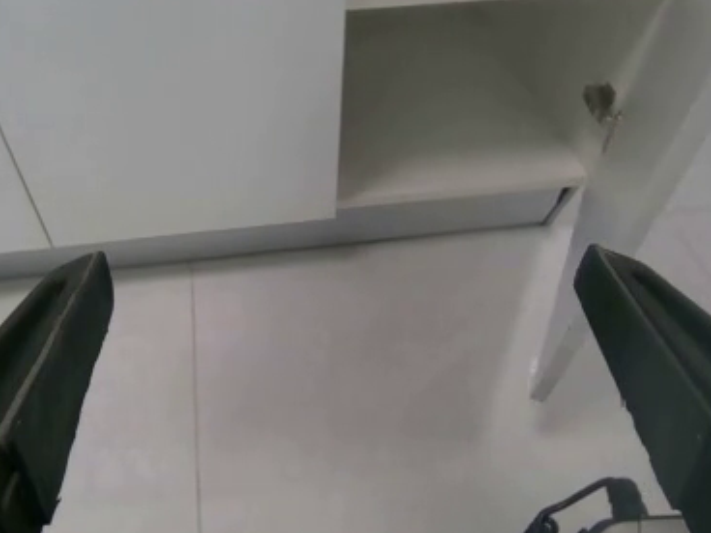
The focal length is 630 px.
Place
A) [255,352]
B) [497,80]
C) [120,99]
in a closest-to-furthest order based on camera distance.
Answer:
1. [120,99]
2. [255,352]
3. [497,80]

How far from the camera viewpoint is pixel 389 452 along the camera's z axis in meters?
0.781

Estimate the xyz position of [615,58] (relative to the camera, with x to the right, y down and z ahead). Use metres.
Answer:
(0.331, -0.265, 0.852)

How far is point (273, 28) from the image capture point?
26.15 inches

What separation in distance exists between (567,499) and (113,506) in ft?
1.772

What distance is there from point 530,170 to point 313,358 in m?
0.416

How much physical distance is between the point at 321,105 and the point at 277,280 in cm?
29.7

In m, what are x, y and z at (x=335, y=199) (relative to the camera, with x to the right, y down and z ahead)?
(-0.030, -0.088, 0.859)

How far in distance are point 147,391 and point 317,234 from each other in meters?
0.343

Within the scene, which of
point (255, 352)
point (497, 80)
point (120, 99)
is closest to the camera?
point (120, 99)

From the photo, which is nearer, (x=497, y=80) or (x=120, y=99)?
(x=120, y=99)

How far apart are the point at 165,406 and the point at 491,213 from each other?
1.897ft

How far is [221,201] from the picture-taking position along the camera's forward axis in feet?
2.692

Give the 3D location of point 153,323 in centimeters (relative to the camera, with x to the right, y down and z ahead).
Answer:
(-28.8, 8.1, 87.3)

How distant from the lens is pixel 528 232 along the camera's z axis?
1060mm

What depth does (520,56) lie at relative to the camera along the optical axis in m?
1.094

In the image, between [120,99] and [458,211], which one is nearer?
[120,99]

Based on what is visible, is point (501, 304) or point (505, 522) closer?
point (505, 522)

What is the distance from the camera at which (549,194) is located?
101.9cm

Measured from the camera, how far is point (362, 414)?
81.3 centimetres

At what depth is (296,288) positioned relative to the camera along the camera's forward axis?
0.937 metres

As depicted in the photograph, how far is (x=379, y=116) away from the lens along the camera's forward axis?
1007mm

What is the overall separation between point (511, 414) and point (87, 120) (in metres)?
0.630
